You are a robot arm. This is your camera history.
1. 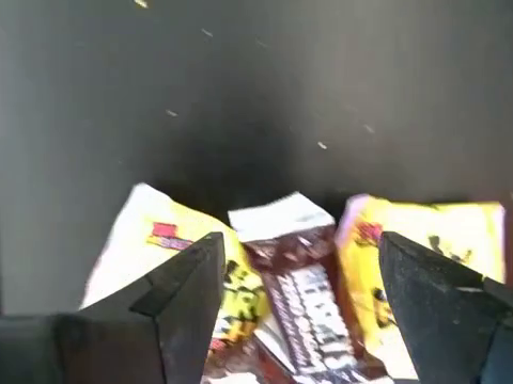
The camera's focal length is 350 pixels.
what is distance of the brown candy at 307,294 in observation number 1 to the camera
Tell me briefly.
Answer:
Somewhere near 12 cm.
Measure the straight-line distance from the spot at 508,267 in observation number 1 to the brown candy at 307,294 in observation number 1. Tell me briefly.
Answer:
Straight line: 9 cm.
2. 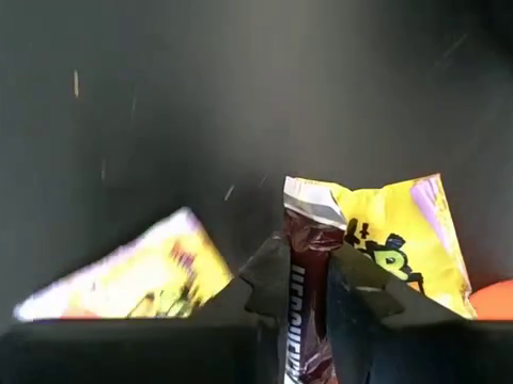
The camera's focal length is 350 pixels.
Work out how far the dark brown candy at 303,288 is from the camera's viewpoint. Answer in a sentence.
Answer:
The camera is 9 cm from the dark brown candy at 303,288.
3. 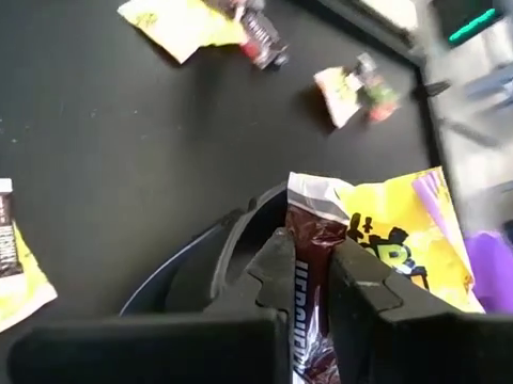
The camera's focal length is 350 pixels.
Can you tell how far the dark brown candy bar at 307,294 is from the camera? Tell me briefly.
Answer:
Somewhere near 9 cm.
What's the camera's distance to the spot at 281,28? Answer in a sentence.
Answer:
Its depth is about 48 cm.
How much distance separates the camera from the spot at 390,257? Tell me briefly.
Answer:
Maybe 10 cm.
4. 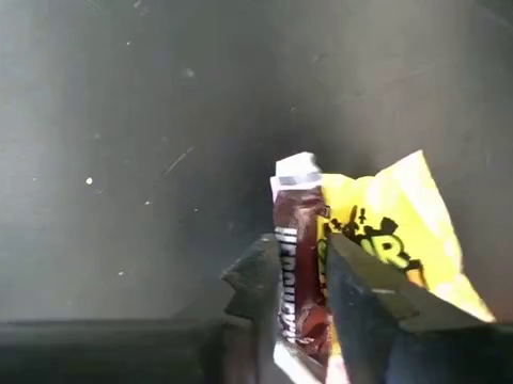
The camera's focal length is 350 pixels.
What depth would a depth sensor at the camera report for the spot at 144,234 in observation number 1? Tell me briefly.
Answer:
Roughly 12 cm from the viewpoint.
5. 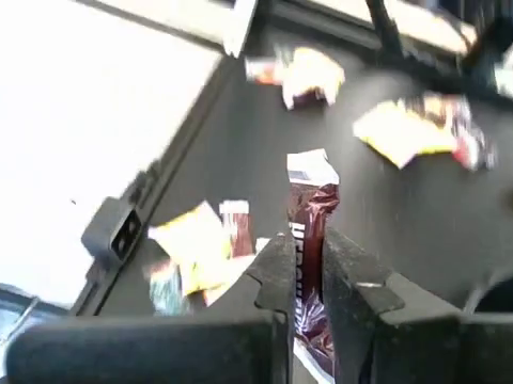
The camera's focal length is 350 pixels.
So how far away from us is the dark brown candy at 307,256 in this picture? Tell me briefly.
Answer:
Close to 10 cm.
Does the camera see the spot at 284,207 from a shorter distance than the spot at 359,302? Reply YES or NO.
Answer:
NO
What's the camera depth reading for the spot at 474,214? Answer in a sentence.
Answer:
I'd estimate 42 cm.
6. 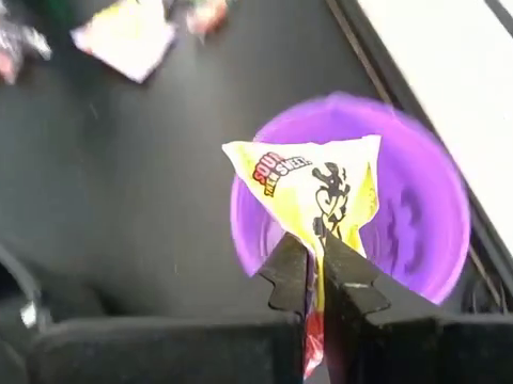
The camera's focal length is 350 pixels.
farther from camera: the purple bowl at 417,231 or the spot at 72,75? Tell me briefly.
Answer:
the spot at 72,75
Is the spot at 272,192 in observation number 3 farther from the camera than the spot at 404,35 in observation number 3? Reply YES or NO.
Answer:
NO
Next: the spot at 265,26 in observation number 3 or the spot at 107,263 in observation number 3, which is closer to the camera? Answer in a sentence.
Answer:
The spot at 107,263 in observation number 3 is closer to the camera.
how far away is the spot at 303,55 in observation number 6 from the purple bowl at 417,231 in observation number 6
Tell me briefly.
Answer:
24 cm or so.
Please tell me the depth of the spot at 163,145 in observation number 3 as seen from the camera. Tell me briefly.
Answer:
Somewhere near 33 cm.
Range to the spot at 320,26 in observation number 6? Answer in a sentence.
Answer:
It's about 42 cm away.
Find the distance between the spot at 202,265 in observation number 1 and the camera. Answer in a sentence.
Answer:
It's roughly 8 cm from the lens.
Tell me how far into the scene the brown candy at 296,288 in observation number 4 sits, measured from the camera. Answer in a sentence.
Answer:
The camera is 10 cm from the brown candy at 296,288 in observation number 4.
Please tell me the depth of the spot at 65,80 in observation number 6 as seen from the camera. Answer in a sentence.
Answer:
The depth is 39 cm.
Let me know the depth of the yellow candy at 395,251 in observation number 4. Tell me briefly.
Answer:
About 10 cm from the camera.
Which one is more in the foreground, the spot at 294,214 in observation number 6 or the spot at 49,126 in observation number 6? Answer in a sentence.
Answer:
I'd say the spot at 294,214 in observation number 6.
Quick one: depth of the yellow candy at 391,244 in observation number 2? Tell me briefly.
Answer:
Roughly 10 cm from the viewpoint.
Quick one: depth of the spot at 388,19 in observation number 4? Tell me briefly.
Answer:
11 cm.
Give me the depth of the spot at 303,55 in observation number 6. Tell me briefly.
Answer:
40 cm, roughly.
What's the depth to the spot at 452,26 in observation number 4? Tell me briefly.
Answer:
Estimated at 11 cm.
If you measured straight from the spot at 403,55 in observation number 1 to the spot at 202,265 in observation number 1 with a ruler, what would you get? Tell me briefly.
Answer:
Just about 10 cm.
